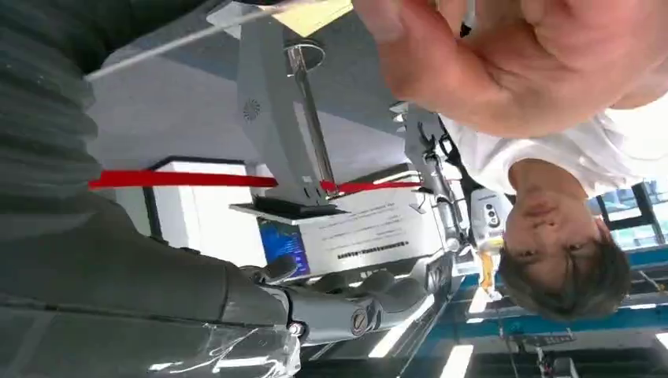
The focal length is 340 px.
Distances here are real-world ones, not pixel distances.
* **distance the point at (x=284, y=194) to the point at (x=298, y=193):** 0.07 m
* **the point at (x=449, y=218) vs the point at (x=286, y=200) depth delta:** 0.84 m
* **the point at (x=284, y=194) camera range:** 1.44 m
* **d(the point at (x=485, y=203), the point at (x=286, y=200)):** 1.20 m
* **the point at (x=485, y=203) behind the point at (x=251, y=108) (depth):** 0.44 m
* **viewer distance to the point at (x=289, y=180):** 1.43 m
